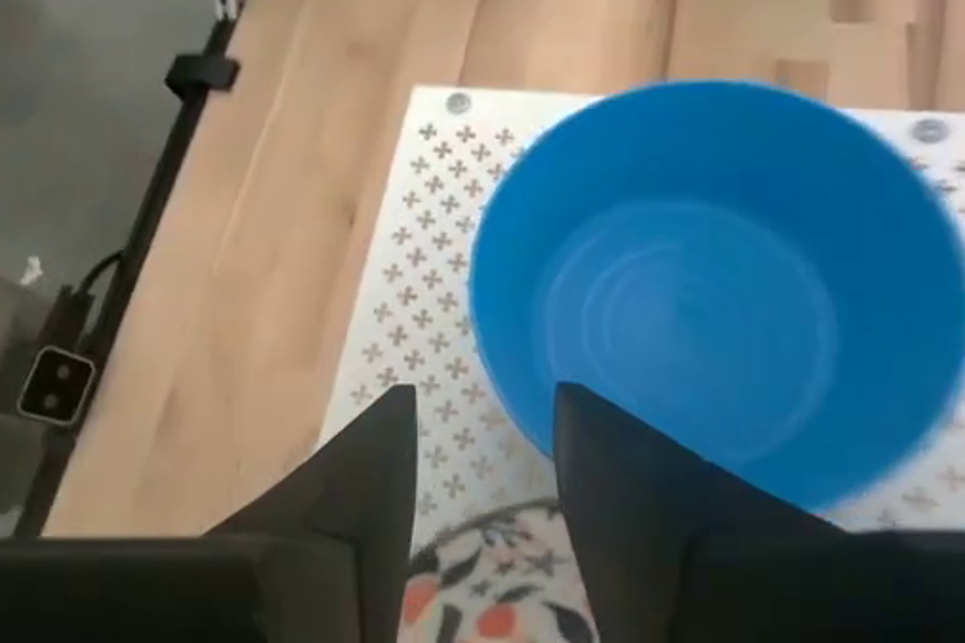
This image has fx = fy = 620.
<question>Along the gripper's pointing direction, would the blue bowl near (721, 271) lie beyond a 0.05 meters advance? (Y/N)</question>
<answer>Y</answer>
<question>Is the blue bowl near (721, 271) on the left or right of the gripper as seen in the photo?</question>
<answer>Right</answer>
